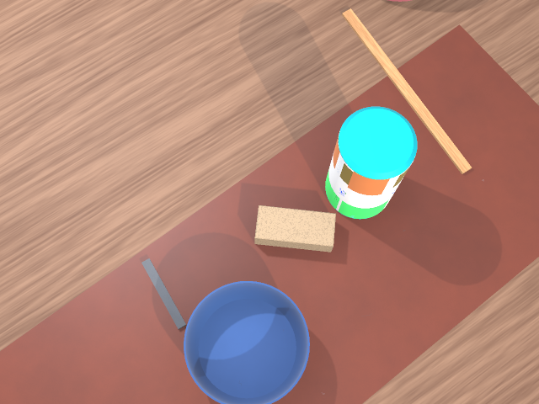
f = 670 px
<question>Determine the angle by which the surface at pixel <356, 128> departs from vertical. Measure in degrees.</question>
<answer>90</answer>
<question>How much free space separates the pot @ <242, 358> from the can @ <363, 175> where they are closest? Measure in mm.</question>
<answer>104</answer>
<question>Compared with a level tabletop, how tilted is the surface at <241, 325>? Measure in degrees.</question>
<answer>0</answer>
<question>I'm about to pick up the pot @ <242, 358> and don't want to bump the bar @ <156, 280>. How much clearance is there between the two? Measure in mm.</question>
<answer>15</answer>
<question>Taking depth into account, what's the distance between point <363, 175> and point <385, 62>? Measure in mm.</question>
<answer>211</answer>
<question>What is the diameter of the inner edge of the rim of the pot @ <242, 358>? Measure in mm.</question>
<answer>105</answer>
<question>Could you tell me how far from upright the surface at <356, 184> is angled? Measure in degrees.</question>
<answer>0</answer>
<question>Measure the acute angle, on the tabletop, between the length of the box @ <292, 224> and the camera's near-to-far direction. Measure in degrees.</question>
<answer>87</answer>
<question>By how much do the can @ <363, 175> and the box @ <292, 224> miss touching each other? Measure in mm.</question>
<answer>9</answer>
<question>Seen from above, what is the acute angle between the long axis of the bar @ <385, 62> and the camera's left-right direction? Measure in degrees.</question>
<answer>58</answer>
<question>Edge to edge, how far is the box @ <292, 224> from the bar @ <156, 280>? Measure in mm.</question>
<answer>94</answer>
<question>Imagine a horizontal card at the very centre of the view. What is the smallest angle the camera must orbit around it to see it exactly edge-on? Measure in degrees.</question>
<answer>72</answer>
